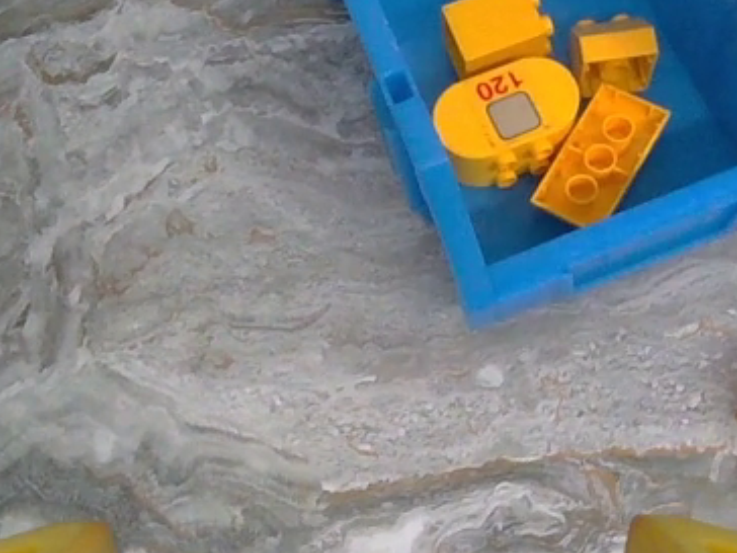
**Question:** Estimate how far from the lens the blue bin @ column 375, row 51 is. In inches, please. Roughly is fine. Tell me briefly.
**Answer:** The range from the camera to the blue bin @ column 375, row 51 is 11 in.

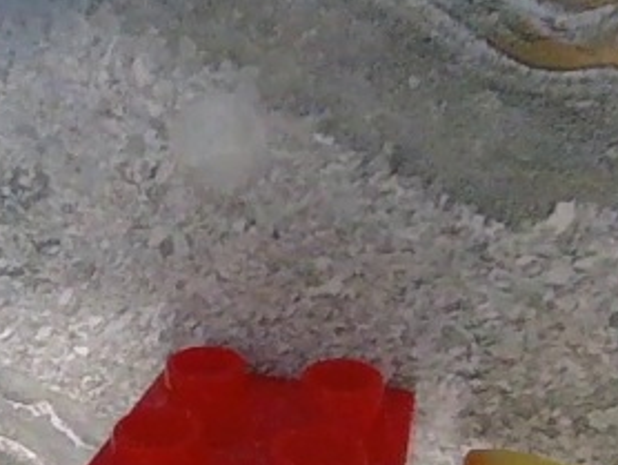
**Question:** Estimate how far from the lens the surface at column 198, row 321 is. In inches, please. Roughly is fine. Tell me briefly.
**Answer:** The range from the camera to the surface at column 198, row 321 is 4 in.

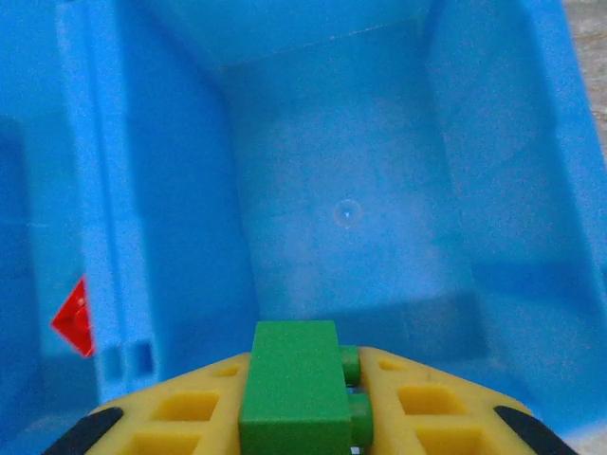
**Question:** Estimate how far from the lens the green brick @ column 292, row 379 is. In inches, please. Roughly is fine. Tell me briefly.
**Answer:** The range from the camera to the green brick @ column 292, row 379 is 3 in.

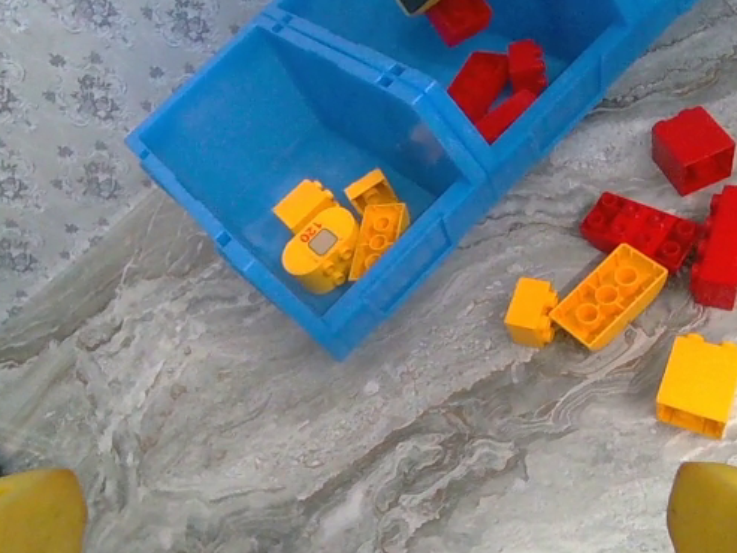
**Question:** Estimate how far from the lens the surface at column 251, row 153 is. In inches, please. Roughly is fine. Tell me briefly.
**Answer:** The range from the camera to the surface at column 251, row 153 is 21 in.

